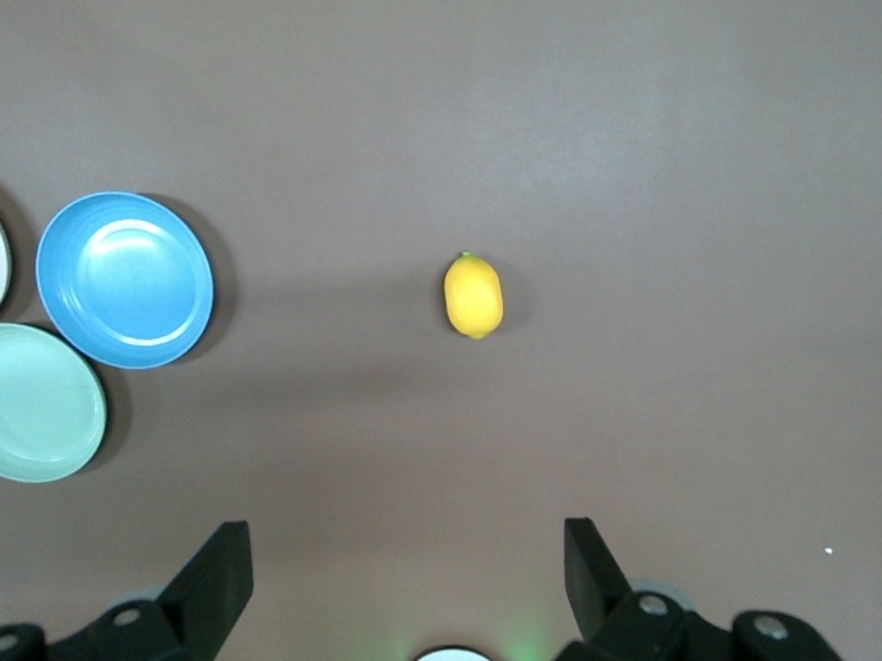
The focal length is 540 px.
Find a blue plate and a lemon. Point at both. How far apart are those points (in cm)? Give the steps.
Blue plate: at (124, 271), depth ≈ 59.5 cm
Lemon: at (473, 292), depth ≈ 53.9 cm
Difference across the image ≈ 39.0 cm
Depth difference = 59.5 − 53.9 = 5.6 cm
Total distance = √(difference across the image² + depth difference²) = √(39.0² + 5.6²) = 39.4 cm
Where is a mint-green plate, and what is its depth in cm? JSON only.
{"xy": [53, 409], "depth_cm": 63.6}
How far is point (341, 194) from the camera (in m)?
0.580
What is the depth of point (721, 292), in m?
0.586
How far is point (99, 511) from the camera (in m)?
0.677
